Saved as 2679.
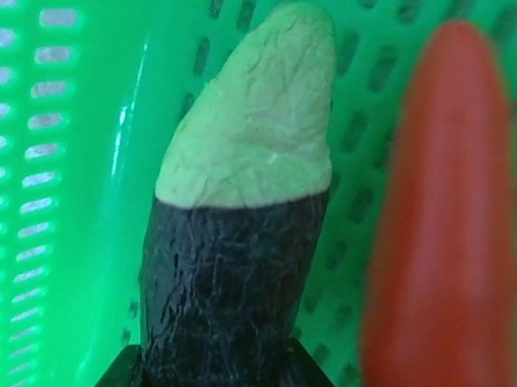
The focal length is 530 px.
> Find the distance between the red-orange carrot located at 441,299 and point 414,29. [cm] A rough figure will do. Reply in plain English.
Estimated: 4cm.
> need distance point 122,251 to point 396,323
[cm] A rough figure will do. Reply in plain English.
Looks like 7cm.
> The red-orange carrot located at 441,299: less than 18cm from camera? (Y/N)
Y.
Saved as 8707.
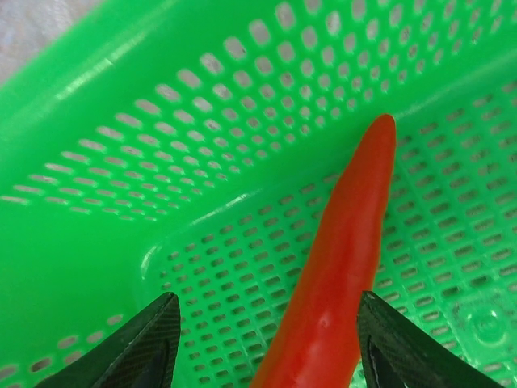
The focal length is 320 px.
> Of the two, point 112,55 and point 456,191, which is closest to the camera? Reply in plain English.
Closer: point 112,55
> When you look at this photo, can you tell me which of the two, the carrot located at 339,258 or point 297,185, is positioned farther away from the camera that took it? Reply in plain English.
Point 297,185.
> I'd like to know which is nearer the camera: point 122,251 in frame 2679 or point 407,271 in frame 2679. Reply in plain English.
Point 407,271 in frame 2679 is closer to the camera.
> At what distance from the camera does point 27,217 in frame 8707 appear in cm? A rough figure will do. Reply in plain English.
Depth: 11cm.
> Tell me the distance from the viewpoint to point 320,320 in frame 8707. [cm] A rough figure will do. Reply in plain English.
It's about 13cm away.
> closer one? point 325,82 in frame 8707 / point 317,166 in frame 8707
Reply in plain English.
That's point 325,82 in frame 8707.
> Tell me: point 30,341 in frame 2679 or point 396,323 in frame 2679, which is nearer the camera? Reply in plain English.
Point 396,323 in frame 2679 is closest.
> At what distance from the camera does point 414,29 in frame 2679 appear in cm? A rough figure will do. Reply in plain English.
About 8cm.
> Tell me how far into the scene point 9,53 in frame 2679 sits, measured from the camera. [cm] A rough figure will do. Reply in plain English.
That's 9cm.
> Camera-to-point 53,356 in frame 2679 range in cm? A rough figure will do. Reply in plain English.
About 15cm.
